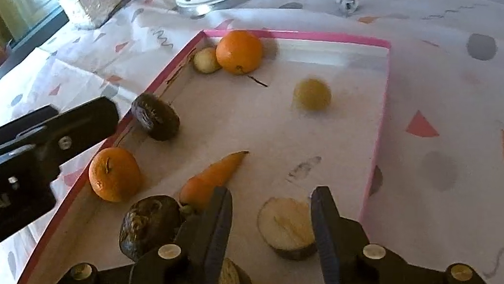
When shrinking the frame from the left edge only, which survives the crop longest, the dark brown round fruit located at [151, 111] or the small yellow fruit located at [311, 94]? the small yellow fruit
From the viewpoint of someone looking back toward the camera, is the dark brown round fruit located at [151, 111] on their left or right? right
